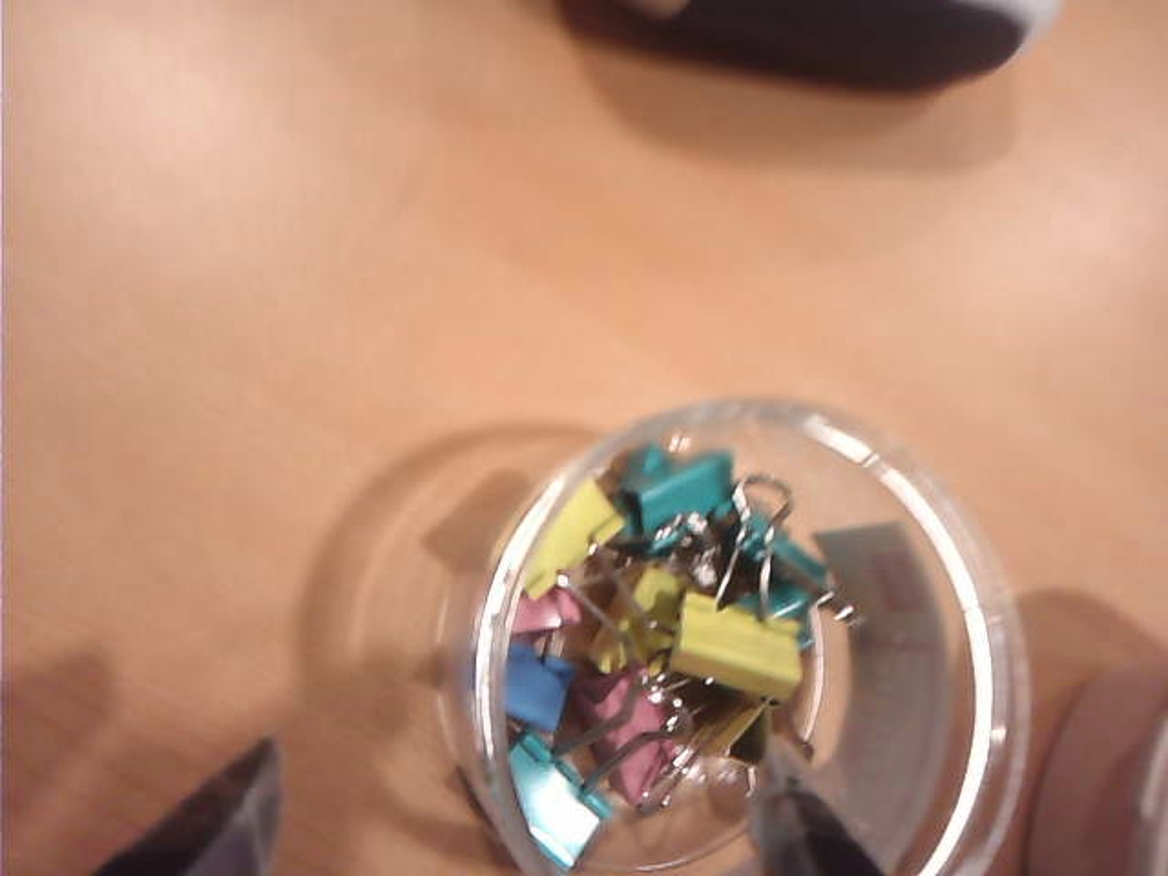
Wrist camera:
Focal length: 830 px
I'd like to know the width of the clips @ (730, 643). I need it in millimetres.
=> About 16 millimetres
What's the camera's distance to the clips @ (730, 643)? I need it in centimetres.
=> About 16.9 centimetres
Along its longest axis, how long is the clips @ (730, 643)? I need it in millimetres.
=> About 27 millimetres
